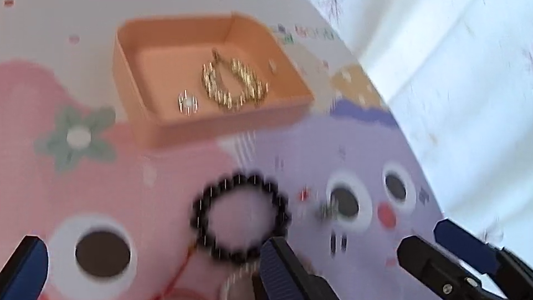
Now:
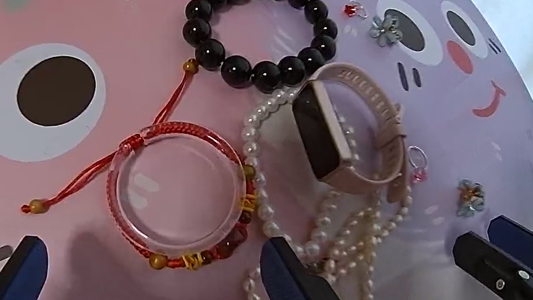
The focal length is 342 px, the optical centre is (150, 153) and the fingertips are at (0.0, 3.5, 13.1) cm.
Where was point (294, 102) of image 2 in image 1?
[253, 276]
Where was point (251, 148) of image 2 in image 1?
out of view
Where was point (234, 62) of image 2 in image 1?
[220, 252]
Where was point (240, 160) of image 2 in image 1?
out of view
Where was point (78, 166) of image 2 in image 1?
out of view
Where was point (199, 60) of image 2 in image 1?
[198, 241]
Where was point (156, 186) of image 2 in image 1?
out of view
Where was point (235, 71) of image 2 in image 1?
[220, 256]
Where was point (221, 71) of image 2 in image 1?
[211, 252]
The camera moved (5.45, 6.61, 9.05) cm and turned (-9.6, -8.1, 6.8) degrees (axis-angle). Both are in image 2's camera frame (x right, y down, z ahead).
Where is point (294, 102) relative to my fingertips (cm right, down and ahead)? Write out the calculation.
Same point in image 1: (253, 276)
Lens distortion: too large to triangulate
Depth by eye ≈ 15.3 cm
Right of the camera ≈ 7.0 cm
Down from the camera ≈ -2.5 cm
From the fingertips = (right, down, depth) - fingertips = (7.0, -2.5, 15.3) - (0.0, 3.5, 13.1) = (7.0, -6.0, 2.2) cm
Is that point where the fingertips would close? no
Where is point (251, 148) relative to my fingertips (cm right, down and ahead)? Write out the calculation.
Same point in image 1: out of view, so can't triangulate
Depth by eye ≈ 14.9 cm
Right of the camera ≈ 4.6 cm
Down from the camera ≈ -0.3 cm
From the fingertips = (right, down, depth) - fingertips = (4.6, -0.3, 14.9) - (0.0, 3.5, 13.1) = (4.6, -3.8, 1.8) cm
Is that point where the fingertips would close? no
